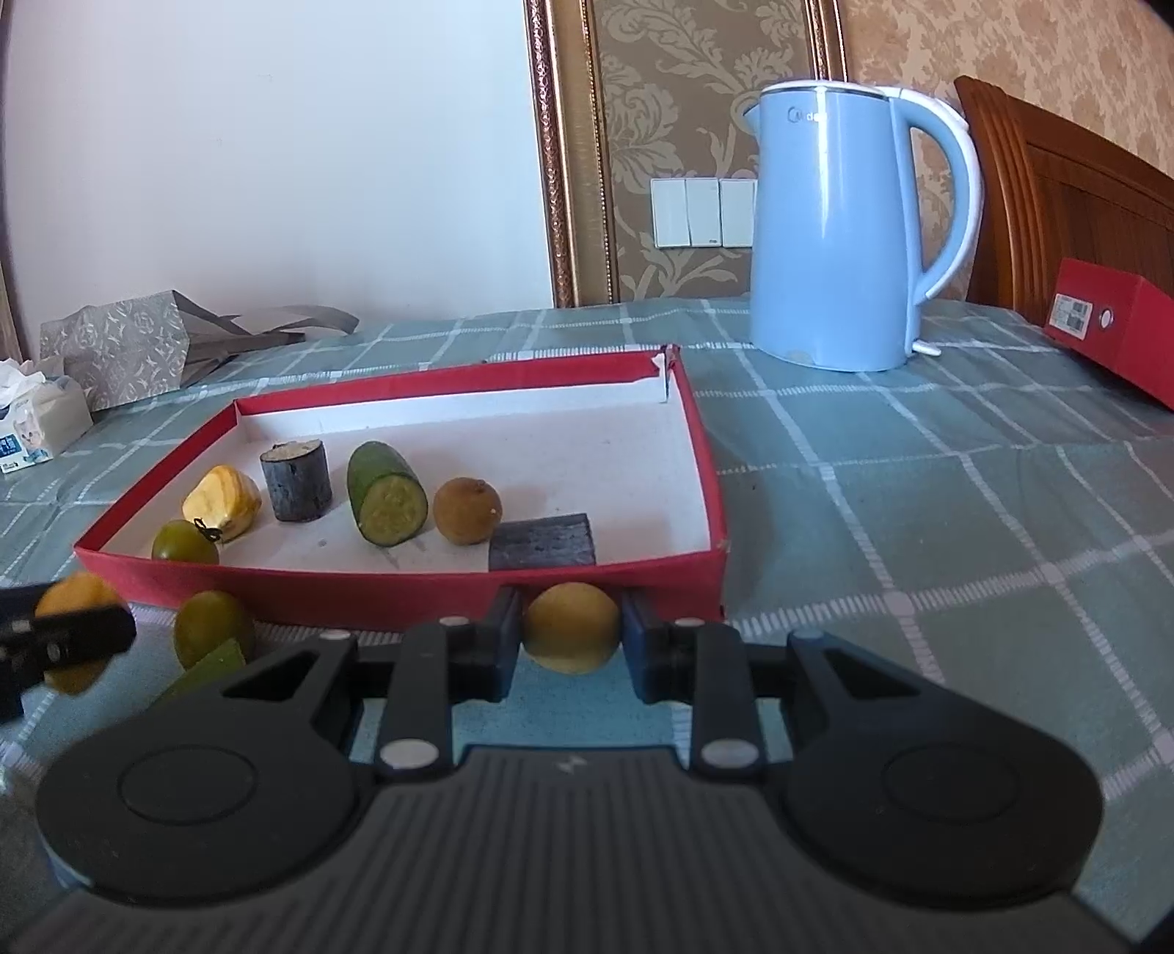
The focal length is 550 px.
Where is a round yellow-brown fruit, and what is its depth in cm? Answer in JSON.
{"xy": [571, 624], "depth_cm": 13.0}
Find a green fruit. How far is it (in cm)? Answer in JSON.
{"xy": [183, 542], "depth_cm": 20.4}
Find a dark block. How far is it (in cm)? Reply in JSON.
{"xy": [541, 542], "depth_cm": 18.2}
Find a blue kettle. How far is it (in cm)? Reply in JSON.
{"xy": [844, 227], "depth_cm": 35.6}
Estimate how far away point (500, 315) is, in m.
0.623
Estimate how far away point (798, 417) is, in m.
0.329
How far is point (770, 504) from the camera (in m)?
0.248
